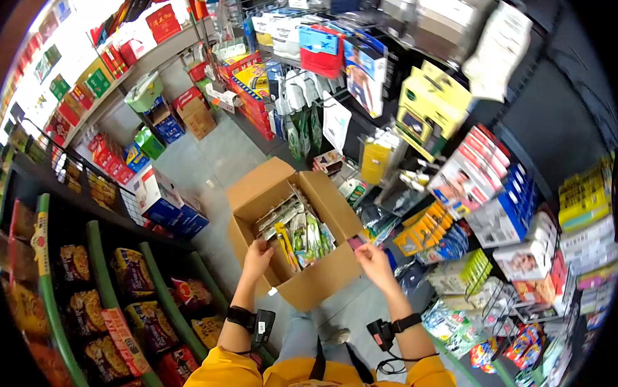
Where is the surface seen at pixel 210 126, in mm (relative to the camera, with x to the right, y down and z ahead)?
(-899, -609, 1709)

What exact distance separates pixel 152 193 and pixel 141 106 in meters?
0.984

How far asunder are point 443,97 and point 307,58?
0.410 metres

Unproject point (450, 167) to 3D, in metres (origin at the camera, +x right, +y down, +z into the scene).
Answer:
(0.337, -0.063, 0.416)

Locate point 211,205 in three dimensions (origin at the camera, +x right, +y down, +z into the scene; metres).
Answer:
(-0.774, 0.097, 1.549)

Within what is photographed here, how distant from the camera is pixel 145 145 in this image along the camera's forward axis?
4.822ft

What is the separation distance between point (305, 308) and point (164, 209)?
880 millimetres

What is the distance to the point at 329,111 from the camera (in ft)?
2.211

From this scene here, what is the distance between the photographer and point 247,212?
2.774ft

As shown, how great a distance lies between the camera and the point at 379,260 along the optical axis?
398mm

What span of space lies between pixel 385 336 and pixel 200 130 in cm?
186.9

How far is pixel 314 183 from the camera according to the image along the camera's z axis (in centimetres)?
86.9

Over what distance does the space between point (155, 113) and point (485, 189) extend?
2.168 meters

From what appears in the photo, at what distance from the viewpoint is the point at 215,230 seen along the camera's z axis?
1340 millimetres

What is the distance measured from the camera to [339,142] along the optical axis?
0.732 meters

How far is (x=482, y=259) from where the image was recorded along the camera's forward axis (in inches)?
21.94

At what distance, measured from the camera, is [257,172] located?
2.989ft

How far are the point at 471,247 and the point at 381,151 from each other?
57.6cm
